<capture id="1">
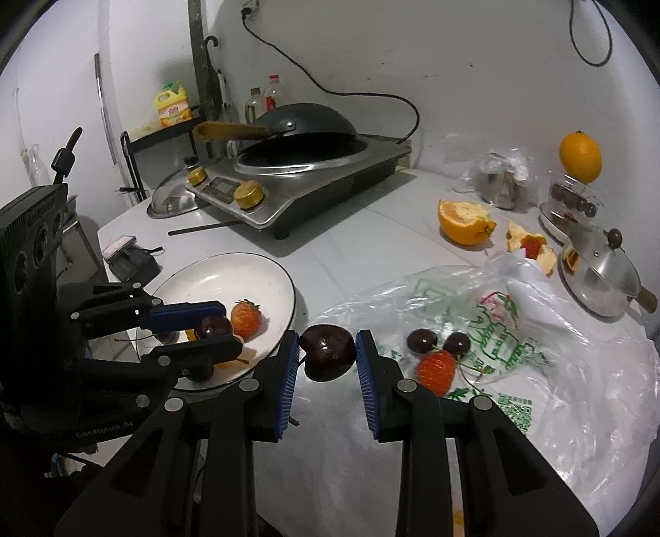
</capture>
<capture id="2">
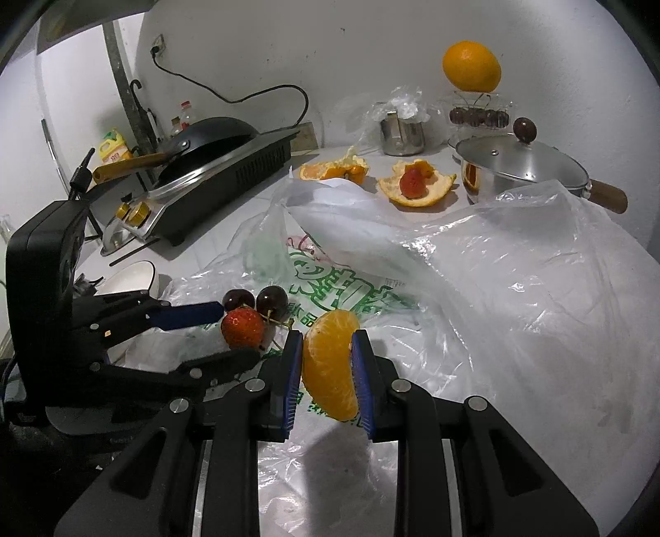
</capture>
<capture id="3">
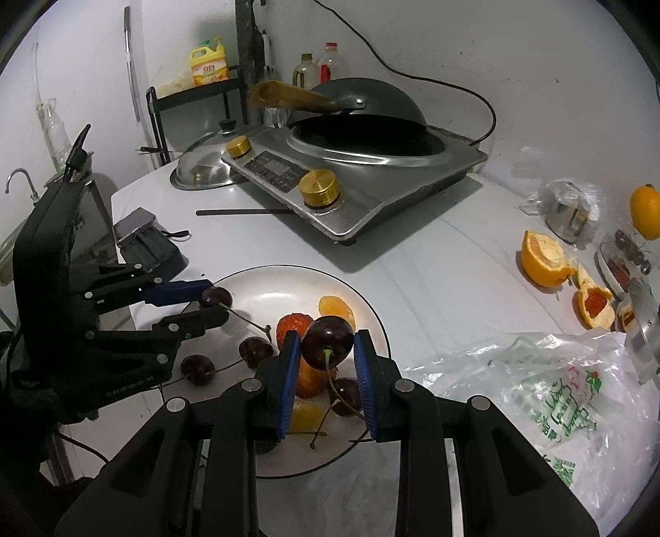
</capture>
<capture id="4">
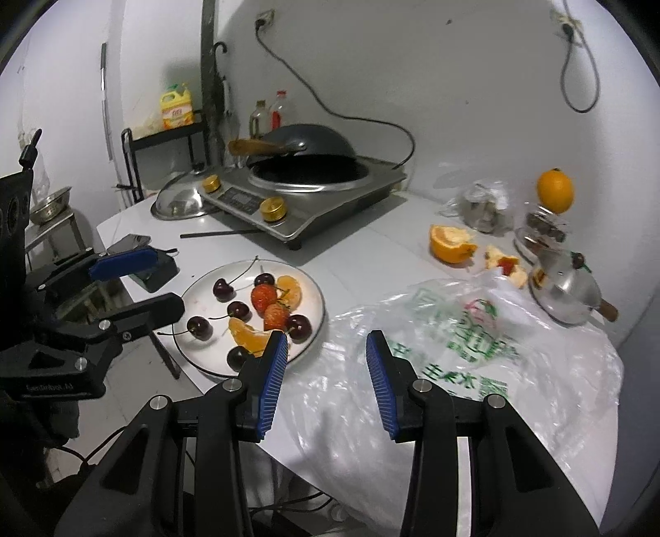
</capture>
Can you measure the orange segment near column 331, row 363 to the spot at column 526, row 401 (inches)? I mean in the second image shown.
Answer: 4.0 in
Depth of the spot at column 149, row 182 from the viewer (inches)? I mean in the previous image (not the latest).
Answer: 20.4 in
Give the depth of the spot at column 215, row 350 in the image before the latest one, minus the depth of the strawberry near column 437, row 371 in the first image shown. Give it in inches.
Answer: 1.1 in
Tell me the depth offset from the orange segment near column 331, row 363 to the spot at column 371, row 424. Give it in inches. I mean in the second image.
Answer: -1.8 in
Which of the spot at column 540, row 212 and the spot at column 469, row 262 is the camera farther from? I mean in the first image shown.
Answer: The spot at column 540, row 212
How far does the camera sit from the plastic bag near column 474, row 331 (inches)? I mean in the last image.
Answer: 11.5 in
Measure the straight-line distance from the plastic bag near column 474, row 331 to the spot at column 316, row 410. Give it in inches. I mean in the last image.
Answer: 9.0 in
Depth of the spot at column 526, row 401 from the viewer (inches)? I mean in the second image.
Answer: 3.2 in
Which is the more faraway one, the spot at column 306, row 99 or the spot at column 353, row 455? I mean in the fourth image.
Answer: The spot at column 306, row 99
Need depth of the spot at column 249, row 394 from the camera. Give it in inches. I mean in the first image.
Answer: 2.9 in
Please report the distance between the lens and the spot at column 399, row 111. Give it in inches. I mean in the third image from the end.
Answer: 13.9 in
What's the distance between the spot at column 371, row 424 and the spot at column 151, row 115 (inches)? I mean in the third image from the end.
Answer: 52.3 in
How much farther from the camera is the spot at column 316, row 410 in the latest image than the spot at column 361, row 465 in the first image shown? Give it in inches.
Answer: 2.9 in
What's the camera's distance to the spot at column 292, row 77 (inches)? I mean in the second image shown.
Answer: 19.8 in
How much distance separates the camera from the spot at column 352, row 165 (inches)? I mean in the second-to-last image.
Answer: 11.9 in
